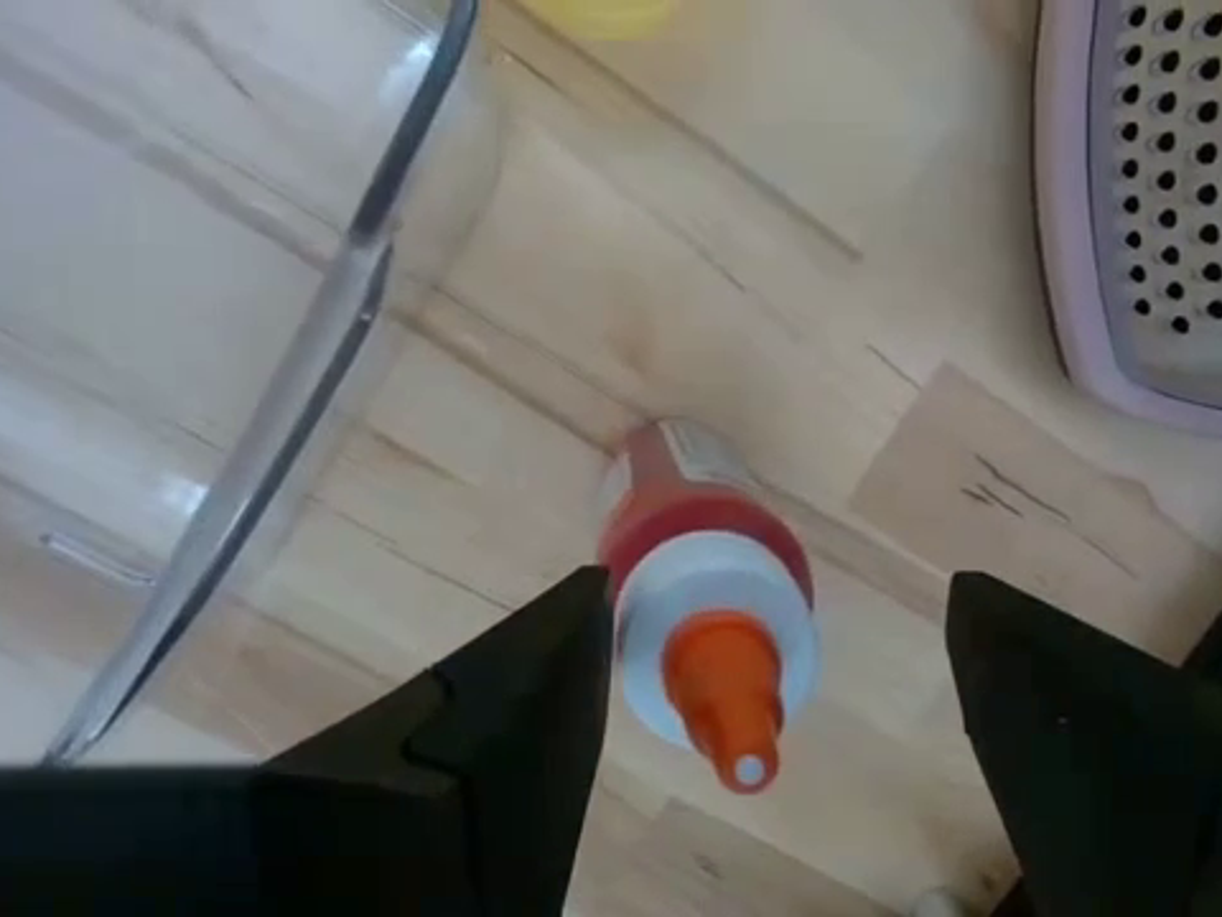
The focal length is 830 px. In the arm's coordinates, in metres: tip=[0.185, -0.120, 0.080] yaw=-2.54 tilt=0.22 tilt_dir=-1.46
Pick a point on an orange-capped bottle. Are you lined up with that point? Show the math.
Orange-capped bottle: at (703, 604)
Where the gripper would land: (787, 603)
Offset right in the picture ≈ -0.012 m
Offset up in the picture ≈ 0.001 m
Picture right, in the arm's axes = (cos(yaw), sin(yaw)) = (cos(-2.54), sin(-2.54)) = (-0.824, -0.566)
Picture up, in the arm's axes = (-sin(yaw), cos(yaw)) = (0.566, -0.824)
Move = offset right × picture right + offset up × picture up = -0.012 × (-0.824, -0.566) + 0.001 × (0.566, -0.824) = (0.010, 0.006) m
New position = tip + move = (0.185, -0.120) + (0.010, 0.006) = (0.195, -0.114) m
Length of the move = √(0.010² + 0.006²) = 0.012 m
Lined up (within 0.02 m)? 0.012 < 0.02, so yes
